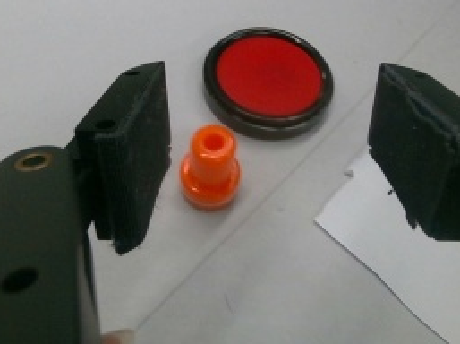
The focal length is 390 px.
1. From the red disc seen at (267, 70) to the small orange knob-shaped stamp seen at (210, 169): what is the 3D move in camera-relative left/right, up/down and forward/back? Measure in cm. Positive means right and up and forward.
[-2.5, -4.5, -5.5]
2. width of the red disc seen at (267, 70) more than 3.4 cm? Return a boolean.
True
